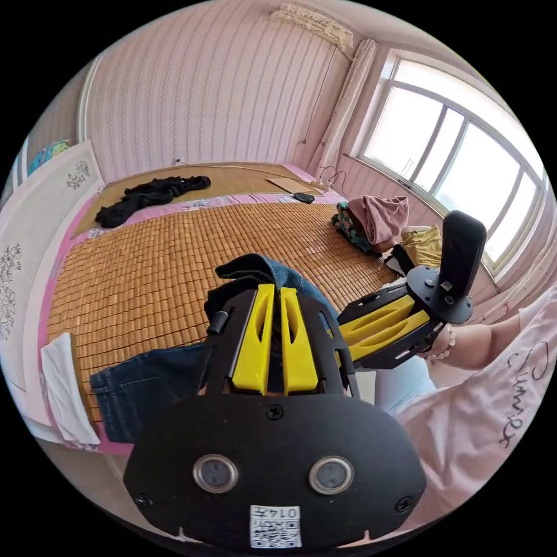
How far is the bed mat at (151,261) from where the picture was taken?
About 629 mm.
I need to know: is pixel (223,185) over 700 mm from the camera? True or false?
True.
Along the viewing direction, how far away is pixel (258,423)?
About 43 mm.
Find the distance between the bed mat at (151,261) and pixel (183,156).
About 1707 mm.
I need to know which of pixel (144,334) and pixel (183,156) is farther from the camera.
Pixel (183,156).
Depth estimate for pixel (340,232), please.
About 1163 mm.
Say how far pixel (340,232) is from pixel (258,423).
About 1285 mm.
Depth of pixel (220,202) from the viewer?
About 1059 mm.
